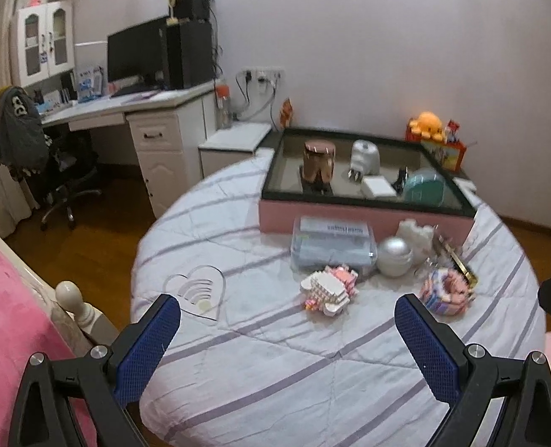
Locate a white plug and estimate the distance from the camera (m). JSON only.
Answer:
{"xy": [364, 157], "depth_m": 0.400}

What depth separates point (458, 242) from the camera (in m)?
0.29

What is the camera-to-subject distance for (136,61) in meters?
1.22

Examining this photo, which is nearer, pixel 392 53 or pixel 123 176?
pixel 392 53

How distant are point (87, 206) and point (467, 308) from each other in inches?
84.94

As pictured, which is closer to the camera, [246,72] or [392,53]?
[392,53]

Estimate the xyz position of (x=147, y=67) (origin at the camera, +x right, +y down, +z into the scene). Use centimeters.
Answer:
(-79.6, -94.9, 124.1)

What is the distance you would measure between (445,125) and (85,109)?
2220 millimetres

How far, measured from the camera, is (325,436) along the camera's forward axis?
0.457 feet

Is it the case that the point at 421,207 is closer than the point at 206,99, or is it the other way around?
the point at 421,207

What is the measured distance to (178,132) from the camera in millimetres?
1073

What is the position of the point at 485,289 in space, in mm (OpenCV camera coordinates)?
(254, 82, 230)

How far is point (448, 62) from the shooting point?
3.290 ft

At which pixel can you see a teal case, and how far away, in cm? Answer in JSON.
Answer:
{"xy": [423, 191], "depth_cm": 34.4}

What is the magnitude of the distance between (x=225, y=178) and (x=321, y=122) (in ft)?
3.91

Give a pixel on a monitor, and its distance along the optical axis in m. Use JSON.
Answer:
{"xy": [140, 54], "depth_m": 1.183}

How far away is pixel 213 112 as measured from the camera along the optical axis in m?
1.35

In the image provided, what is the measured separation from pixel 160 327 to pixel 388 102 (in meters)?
1.54

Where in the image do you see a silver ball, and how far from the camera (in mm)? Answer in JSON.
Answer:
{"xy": [394, 257], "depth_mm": 247}

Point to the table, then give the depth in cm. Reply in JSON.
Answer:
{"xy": [291, 365], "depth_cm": 18.8}

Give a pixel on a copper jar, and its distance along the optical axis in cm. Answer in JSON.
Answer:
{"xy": [318, 161], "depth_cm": 36.1}

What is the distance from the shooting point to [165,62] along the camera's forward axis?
104.6 centimetres

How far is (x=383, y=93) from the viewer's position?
1238 millimetres
